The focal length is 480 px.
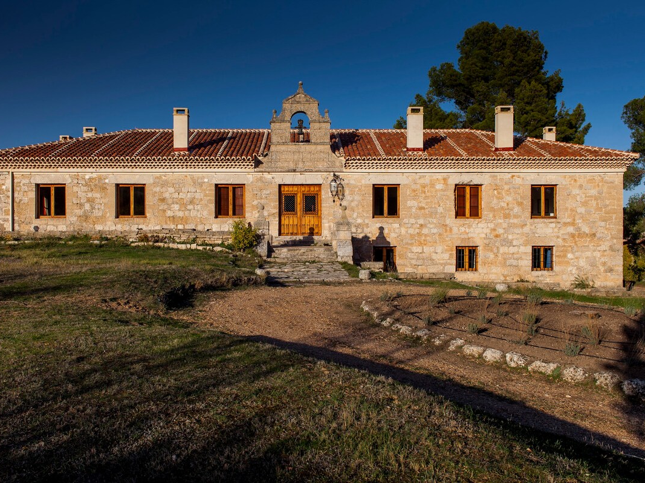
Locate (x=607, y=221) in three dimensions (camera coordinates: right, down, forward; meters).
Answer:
(11.99, -0.83, 20.74)

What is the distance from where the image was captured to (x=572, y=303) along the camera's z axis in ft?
33.5

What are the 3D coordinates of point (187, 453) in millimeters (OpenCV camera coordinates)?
(-924, 1451, 3285)

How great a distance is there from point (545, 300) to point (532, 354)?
4.49 meters

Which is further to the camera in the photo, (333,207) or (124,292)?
(333,207)

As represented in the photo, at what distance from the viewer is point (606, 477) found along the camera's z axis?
3.21 metres

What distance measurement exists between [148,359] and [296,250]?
12.4 metres

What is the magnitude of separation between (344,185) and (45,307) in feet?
46.3

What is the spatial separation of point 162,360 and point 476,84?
104 ft

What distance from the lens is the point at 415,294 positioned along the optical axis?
11178 mm

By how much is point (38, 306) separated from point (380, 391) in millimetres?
6281

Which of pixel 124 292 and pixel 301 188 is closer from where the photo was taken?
pixel 124 292

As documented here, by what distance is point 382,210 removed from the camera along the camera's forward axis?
2074 cm

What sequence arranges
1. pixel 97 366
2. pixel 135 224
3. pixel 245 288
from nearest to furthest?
pixel 97 366 → pixel 245 288 → pixel 135 224

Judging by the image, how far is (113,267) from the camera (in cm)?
1219

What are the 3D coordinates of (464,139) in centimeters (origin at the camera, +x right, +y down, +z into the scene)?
(689, -498, 2368)

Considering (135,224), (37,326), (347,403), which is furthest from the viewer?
(135,224)

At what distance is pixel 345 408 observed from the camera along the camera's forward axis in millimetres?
4140

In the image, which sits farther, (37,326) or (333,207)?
(333,207)

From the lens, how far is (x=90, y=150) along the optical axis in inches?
824

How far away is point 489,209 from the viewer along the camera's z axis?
2070 centimetres

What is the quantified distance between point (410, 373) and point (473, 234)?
15.5 metres

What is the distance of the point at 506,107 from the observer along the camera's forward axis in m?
21.9
